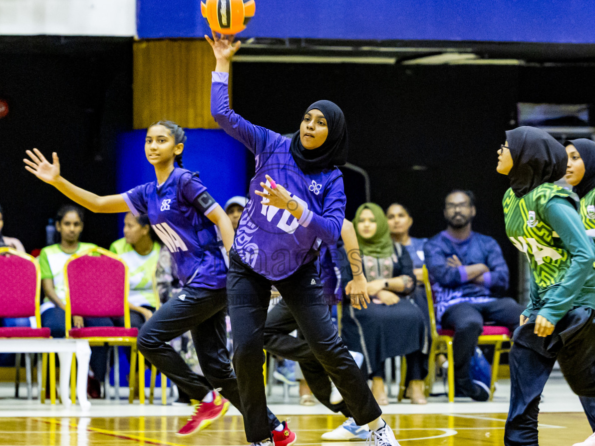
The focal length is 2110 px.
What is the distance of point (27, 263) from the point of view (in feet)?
57.8

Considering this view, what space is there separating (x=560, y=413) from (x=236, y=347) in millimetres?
6439

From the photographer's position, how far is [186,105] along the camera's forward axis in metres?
19.7

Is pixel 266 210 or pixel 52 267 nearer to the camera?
pixel 266 210

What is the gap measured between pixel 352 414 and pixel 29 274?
7820 millimetres

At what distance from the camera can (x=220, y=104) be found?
9687 mm

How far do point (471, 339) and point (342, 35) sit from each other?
3718 mm

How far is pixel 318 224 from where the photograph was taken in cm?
909

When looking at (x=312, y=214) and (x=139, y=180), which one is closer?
(x=312, y=214)

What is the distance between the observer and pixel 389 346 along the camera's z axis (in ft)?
57.4

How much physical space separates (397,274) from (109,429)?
521 cm

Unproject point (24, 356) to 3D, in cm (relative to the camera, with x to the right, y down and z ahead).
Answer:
(-263, 129, 2030)

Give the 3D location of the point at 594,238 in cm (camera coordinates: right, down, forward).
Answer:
(155, 8, 1100)

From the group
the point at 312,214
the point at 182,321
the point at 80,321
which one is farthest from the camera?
the point at 80,321

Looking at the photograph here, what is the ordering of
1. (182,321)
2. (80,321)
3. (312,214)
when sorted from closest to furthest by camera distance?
1. (312,214)
2. (182,321)
3. (80,321)

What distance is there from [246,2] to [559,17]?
9569 mm

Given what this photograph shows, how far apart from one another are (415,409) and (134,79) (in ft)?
18.0

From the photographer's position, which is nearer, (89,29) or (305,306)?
(305,306)

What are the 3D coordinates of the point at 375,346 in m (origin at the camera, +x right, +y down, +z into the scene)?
(0.64, 1.03, 17.42)

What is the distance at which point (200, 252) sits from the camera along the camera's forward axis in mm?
11630

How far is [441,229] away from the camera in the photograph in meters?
23.9

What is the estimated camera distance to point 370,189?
78.2 ft

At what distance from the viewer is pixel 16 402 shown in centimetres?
1750
